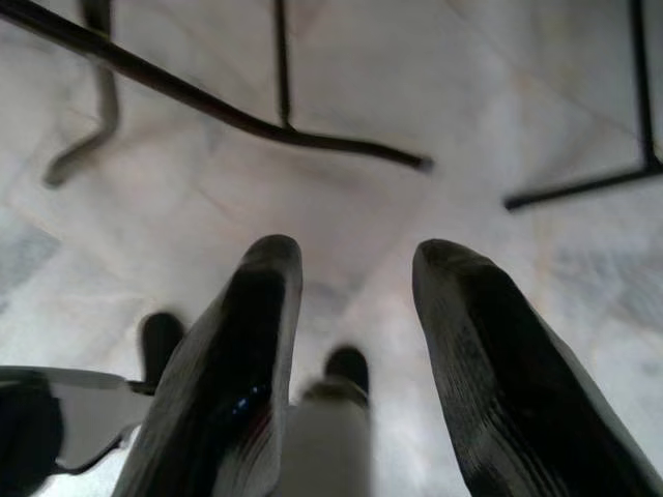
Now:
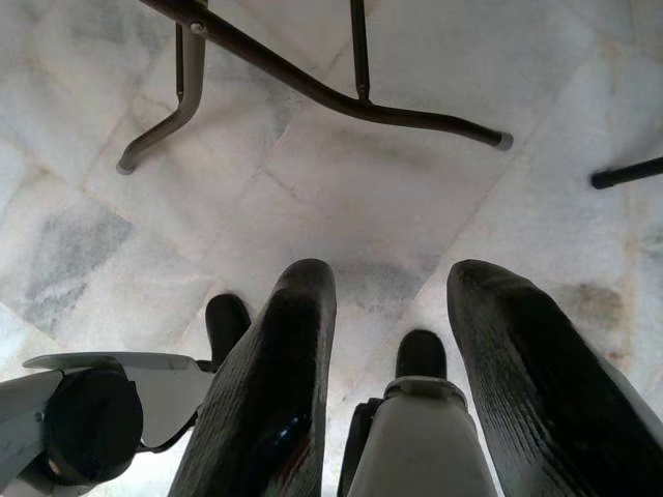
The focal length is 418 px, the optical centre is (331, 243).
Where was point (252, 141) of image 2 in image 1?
[184, 159]
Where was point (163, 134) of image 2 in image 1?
[86, 152]
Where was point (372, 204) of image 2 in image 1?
[302, 224]
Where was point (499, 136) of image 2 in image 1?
[419, 159]
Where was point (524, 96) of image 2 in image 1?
[446, 123]
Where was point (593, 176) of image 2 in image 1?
[507, 201]
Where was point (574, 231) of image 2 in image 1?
[490, 252]
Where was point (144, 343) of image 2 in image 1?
[69, 363]
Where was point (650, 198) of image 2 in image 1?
[556, 222]
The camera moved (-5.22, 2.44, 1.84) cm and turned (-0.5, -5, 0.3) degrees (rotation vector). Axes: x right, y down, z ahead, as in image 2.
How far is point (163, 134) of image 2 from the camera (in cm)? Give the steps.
Match in image 1: (86, 152)
Lens distortion: small
Corrected for the turn = (86, 152) rotated by (0.5, 5, -0.3) degrees = (132, 154)
Disparity in x = 132 - 163 = -31 px
Pixels from centre = 132 - 331 = -199 px
Depth = (focal length × move right - pixels from centre × move ahead) / disparity = (418 × (-5.22) - (-199) × 1.84) / (-31) = (-2181.96 - (-366.16)) / (-31) = -1815.8 / (-31) = 58.6 cm
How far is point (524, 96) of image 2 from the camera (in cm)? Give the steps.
Match in image 1: (446, 123)
Lens distortion: small
Corrected for the turn = (446, 123) rotated by (0.5, 5, -0.3) degrees = (486, 115)
Disparity in x = 486 - 524 = -38 px
Pixels from centre = 486 - 331 = 155 px
Depth = (focal length × move right - pixels from centre × move ahead) / disparity = (418 × (-5.22) - 155 × 1.84) / (-38) = (-2181.96 - 285.2) / (-38) = -2467.16 / (-38) = 64.9 cm
